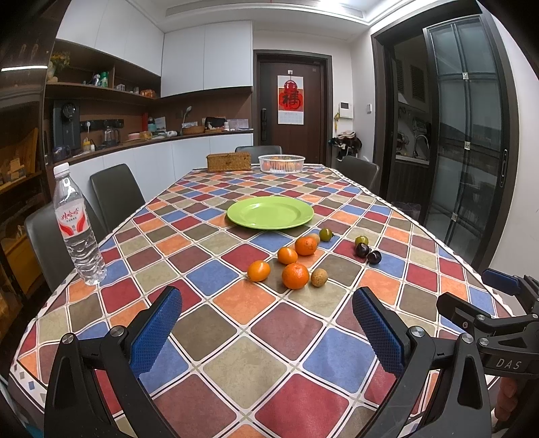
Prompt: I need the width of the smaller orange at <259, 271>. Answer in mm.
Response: Something like 31mm.

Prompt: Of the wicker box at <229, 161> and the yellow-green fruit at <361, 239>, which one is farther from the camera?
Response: The wicker box sits farther back.

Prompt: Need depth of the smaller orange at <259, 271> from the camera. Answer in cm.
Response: About 30.4cm from the camera.

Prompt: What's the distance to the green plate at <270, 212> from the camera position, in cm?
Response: Looks like 55.5cm.

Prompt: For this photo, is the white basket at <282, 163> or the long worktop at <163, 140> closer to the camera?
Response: That would be the white basket.

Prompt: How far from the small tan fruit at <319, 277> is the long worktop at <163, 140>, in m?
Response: Around 2.030m, point to point.

